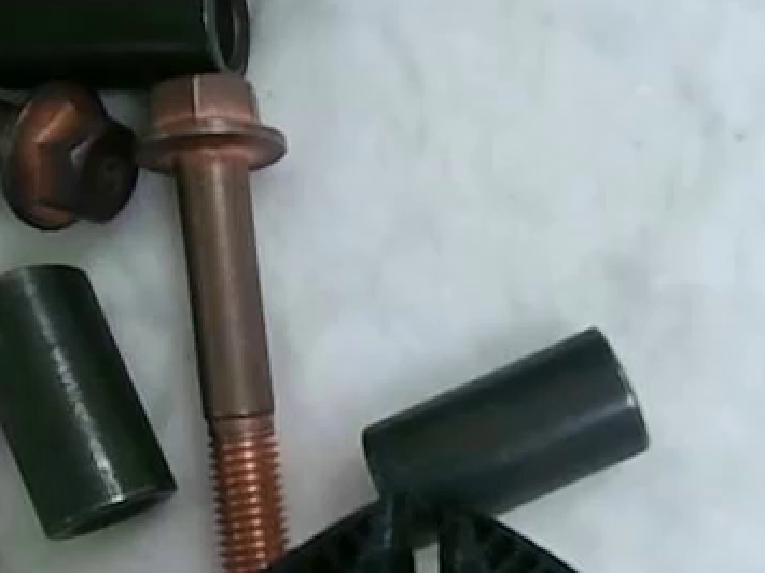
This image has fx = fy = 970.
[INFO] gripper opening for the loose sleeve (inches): 0.7
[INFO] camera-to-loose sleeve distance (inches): 4.7
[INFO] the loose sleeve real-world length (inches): 1.3
